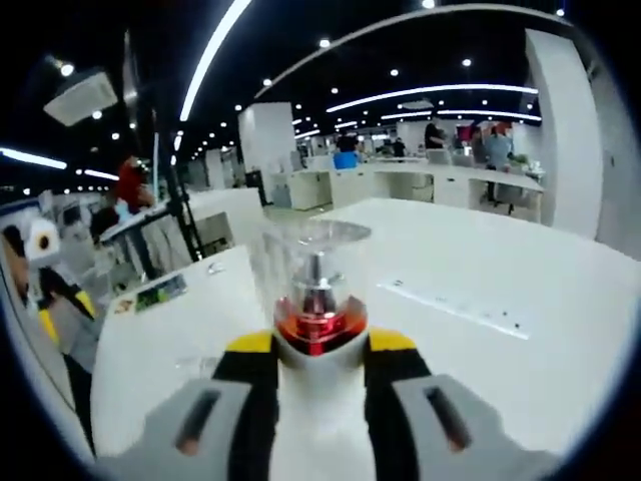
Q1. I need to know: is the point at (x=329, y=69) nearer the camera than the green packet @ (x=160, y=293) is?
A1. no

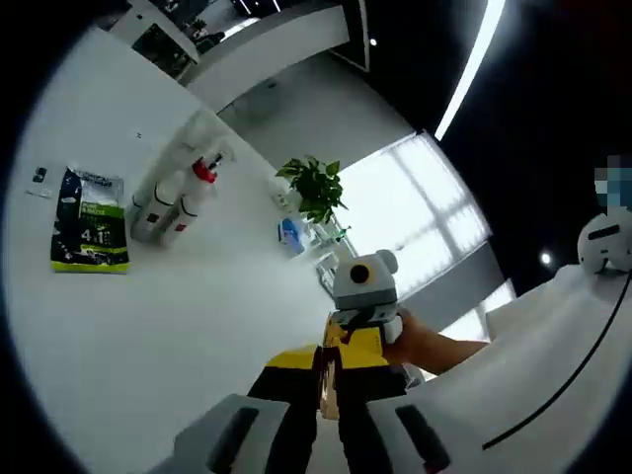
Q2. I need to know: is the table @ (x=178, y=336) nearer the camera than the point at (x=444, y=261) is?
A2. yes

